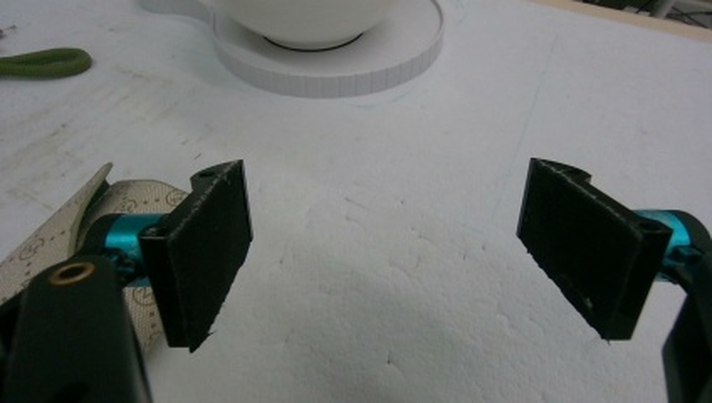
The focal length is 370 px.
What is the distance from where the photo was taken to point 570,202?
0.285 feet

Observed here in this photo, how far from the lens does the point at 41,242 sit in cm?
12.2

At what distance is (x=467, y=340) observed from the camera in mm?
133

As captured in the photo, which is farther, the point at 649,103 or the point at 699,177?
the point at 649,103

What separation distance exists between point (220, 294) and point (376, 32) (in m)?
0.217

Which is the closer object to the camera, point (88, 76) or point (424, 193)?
point (424, 193)

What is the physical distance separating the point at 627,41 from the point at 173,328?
1.138 ft

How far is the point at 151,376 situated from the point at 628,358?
168 mm

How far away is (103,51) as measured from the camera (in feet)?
0.843

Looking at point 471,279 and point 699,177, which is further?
point 699,177

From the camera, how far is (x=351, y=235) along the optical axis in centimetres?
16.1

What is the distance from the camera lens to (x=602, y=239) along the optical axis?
0.077 m

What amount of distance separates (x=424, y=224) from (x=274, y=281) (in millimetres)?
70

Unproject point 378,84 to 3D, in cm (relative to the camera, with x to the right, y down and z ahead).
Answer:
(1.4, -7.2, 22.5)

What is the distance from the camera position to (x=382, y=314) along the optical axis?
13.9cm

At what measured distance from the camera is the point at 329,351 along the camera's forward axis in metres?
0.130

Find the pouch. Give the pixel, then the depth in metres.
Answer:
(52, 244), 0.119 metres

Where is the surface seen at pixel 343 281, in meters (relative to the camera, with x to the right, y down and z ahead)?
(-0.005, 0.032, 0.148)
